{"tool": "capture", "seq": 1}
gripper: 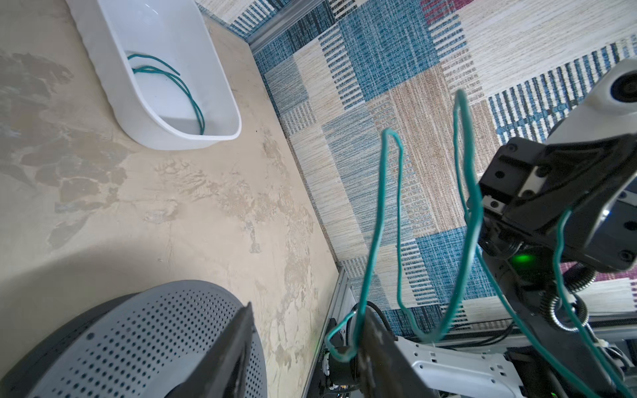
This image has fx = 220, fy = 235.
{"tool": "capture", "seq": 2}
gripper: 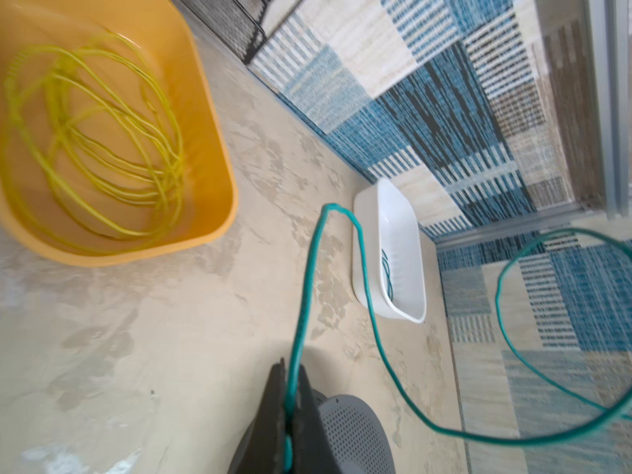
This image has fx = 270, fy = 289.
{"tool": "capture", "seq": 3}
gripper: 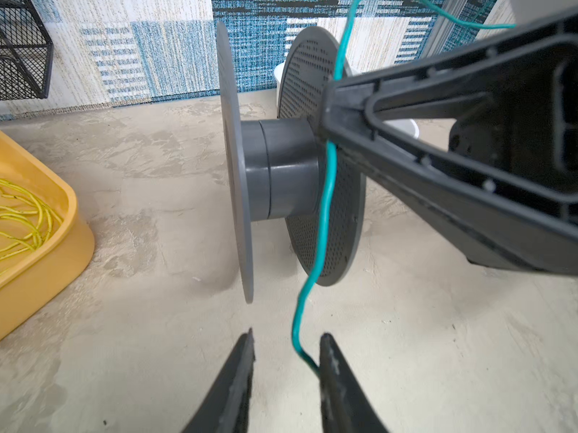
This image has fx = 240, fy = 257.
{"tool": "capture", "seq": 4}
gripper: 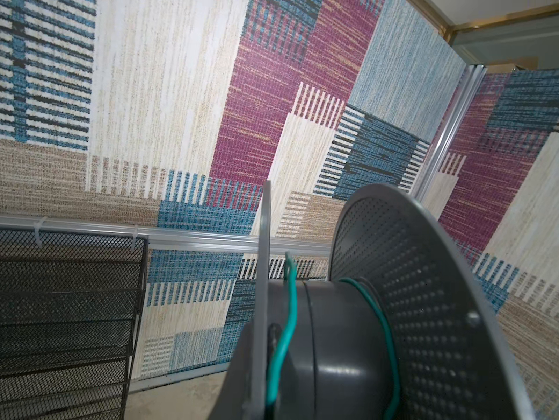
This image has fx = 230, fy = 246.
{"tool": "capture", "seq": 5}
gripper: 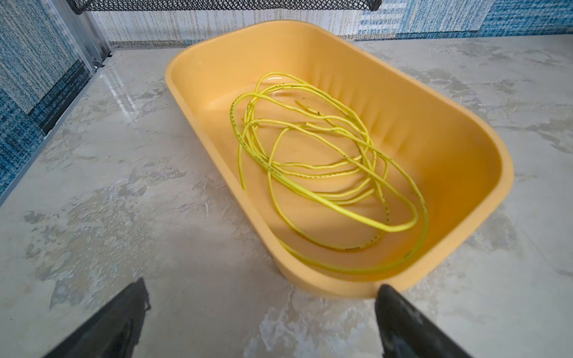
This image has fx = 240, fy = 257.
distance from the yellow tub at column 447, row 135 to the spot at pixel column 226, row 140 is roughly 18.4 centimetres
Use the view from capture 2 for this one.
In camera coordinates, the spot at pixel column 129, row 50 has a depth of 25.9 centimetres.
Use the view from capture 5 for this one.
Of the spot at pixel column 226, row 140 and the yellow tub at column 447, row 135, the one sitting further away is the spot at pixel column 226, row 140.
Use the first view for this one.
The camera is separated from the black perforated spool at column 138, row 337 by 16.1 centimetres.
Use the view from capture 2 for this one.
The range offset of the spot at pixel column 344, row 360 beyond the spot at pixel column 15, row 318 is 24.9 centimetres.
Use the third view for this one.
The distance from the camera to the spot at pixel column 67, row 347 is 20.8 centimetres.
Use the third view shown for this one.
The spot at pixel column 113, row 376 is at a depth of 20.1 centimetres.
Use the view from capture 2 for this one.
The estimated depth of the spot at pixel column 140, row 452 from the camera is 20.3 centimetres.
